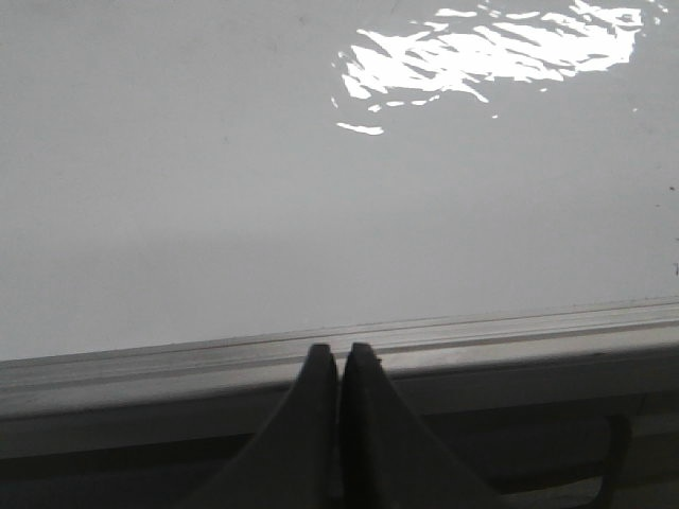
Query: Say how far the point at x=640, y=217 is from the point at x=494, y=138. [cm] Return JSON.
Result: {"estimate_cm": 6.0}
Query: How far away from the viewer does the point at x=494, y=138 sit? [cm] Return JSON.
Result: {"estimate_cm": 19.7}
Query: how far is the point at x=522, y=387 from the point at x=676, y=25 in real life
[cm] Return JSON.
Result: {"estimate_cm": 15.3}
